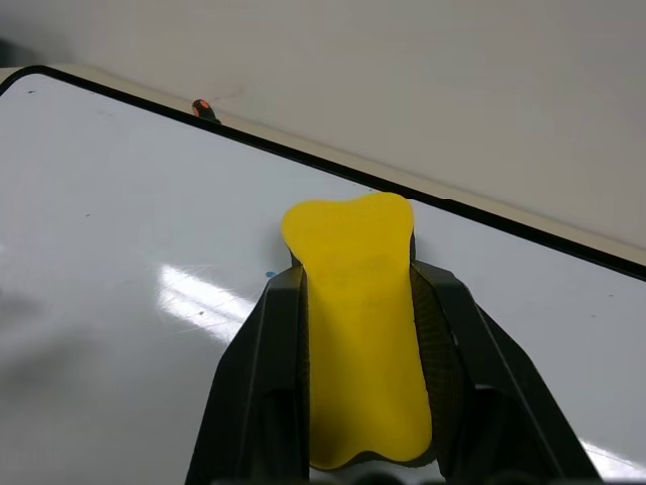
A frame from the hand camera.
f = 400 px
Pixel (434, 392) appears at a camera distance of 0.078 m.
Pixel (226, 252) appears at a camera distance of 0.134 m.
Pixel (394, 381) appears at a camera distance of 0.086 m.
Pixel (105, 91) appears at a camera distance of 0.163 m.
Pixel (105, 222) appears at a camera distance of 0.142 m.
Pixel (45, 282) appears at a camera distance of 0.134 m.
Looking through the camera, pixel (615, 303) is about 0.110 m away.
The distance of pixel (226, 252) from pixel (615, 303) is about 0.117 m.
